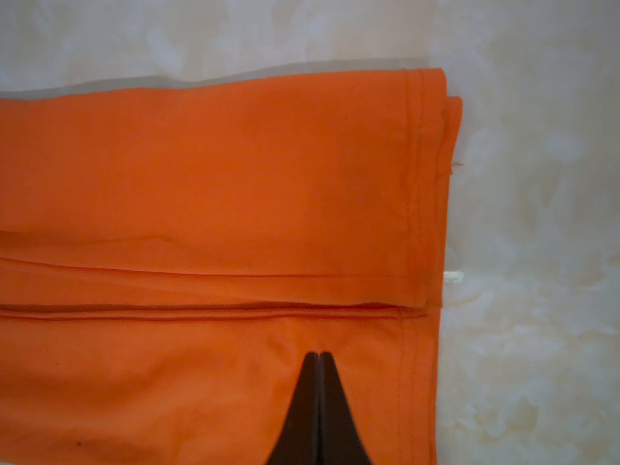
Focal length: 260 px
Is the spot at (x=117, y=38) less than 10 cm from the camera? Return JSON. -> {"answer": false}
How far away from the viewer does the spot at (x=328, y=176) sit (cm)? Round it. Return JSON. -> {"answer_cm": 13}
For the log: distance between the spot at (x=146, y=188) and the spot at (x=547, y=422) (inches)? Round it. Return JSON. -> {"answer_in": 10}
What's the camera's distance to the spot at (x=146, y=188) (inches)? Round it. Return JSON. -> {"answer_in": 6}
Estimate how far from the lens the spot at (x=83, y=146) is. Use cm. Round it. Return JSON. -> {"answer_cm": 15}
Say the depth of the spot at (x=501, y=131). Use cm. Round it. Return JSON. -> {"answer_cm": 12}
